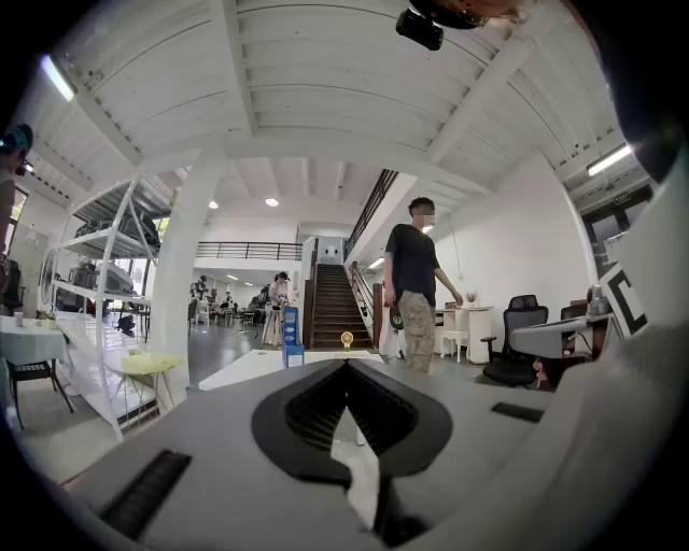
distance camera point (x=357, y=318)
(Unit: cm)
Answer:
400.1
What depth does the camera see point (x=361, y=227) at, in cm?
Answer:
518.1
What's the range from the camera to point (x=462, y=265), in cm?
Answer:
257.4
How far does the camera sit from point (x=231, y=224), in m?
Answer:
6.960
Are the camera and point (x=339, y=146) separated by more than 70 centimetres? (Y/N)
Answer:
Y
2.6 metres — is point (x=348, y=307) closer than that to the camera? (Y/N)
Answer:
N
